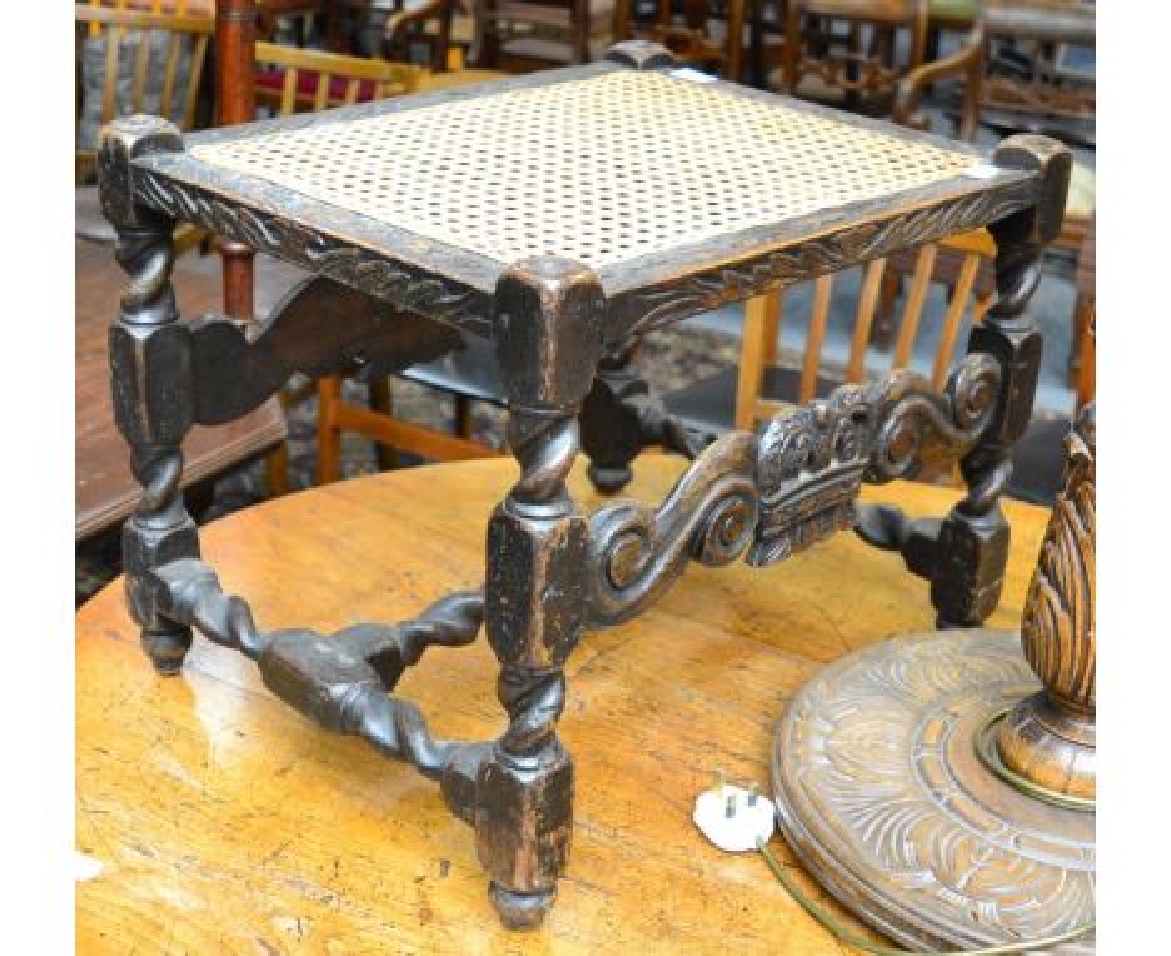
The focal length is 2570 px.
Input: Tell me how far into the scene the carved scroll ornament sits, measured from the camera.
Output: 1.71 m
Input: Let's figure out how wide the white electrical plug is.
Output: 0.05 m
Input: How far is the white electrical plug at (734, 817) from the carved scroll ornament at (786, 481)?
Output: 0.23 m
